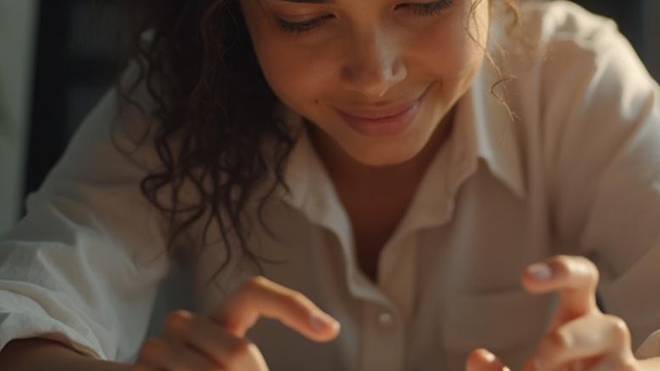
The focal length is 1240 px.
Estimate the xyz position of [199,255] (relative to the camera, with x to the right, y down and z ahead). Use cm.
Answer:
(-13, 7, 128)

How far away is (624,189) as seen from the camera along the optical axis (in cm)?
114

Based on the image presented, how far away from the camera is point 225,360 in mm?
737

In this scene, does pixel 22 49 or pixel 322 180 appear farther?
pixel 22 49

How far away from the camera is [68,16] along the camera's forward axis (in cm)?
145

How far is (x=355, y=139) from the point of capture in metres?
1.08

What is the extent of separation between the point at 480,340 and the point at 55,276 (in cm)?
47

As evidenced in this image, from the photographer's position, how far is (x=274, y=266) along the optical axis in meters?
1.28

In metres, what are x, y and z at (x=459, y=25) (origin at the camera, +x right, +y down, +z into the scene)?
(0.11, -0.13, 1.02)

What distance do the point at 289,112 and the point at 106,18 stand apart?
35 cm

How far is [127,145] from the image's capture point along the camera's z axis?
3.90 ft

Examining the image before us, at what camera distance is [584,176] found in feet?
3.99

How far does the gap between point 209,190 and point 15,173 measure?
1321 millimetres

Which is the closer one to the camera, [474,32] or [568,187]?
[474,32]

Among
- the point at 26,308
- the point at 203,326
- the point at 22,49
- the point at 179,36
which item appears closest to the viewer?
the point at 203,326

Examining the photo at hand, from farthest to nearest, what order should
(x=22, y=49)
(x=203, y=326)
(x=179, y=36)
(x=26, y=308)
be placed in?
(x=22, y=49)
(x=179, y=36)
(x=26, y=308)
(x=203, y=326)

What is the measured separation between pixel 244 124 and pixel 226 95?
0.04m

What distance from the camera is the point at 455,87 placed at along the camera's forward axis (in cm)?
107

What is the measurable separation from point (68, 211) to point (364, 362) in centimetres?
33

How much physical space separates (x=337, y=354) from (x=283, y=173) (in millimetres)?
214

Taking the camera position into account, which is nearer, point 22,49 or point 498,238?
point 498,238

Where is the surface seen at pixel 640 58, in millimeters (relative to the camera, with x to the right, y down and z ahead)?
(366, -149, 1453)

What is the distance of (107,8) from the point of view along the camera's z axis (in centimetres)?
142
